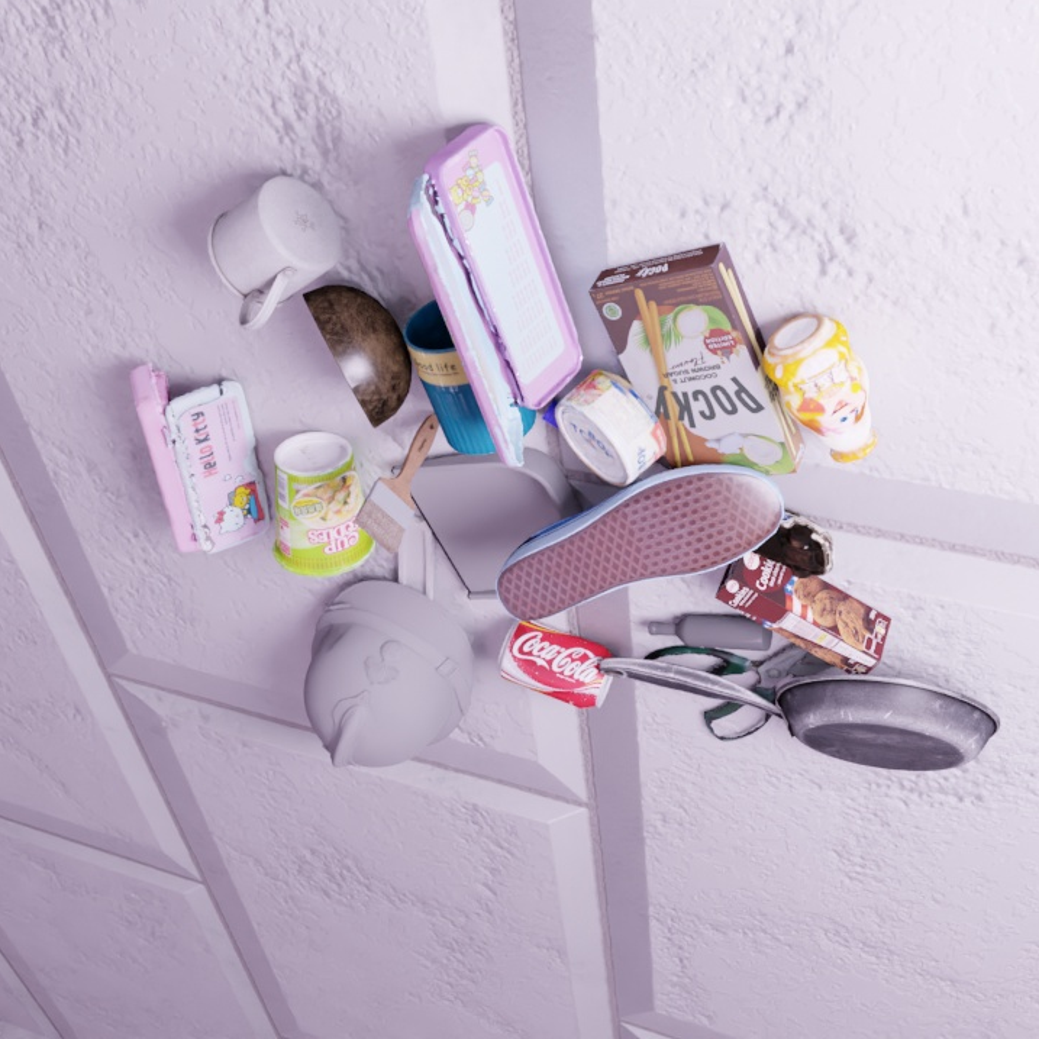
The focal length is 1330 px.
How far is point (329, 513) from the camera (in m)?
1.184
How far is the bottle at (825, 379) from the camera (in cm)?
95.0
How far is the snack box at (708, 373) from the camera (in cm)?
100.0
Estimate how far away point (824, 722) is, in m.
1.146
